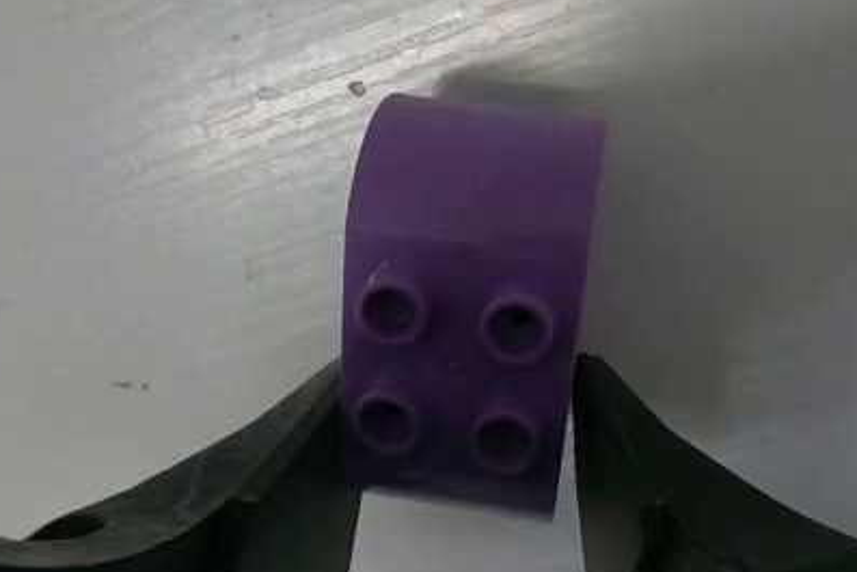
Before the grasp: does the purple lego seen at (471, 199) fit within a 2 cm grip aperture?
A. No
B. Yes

A

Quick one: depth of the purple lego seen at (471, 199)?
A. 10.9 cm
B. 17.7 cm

A

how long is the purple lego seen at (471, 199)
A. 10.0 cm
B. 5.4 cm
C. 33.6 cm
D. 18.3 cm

B

